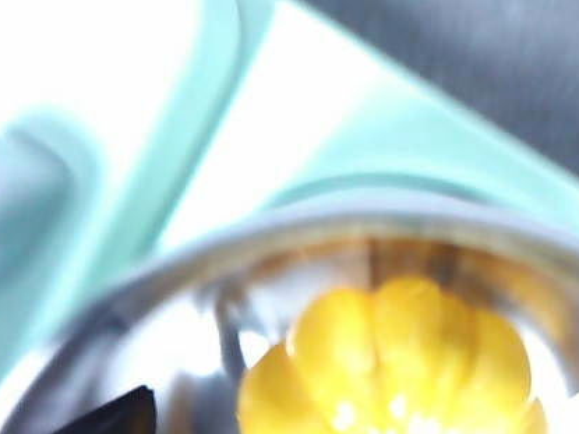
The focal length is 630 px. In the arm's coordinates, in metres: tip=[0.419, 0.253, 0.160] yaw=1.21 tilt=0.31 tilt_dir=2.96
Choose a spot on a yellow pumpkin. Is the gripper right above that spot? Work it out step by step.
Yellow pumpkin: pixel (392, 430)
Going straight down, the gripper lands at: (382, 385)
Offset right in the image ~ 0.002 m
Offset up in the image ~ -0.011 m
Image right, in the arm's axes = (cos(yaw), sin(yaw)) = (cos(1.21), sin(1.21)) = (0.353, 0.936)
Image up, in the arm's axes = (-sin(yaw), cos(yaw)) = (-0.936, 0.353)
Move = offset right * image right + offset up * image up = 0.002 * (0.353, 0.936) + (-0.011) * (-0.936, 0.353) = (0.011, -0.002) m
Goal = tip + move = (0.419, 0.253) + (0.011, -0.002) = (0.430, 0.251) m
Distance to move = sqrt(0.011**2 + (-0.002)**2) = 0.011 m
Lined up (within 0.02 m)? 0.011 < 0.02, so yes
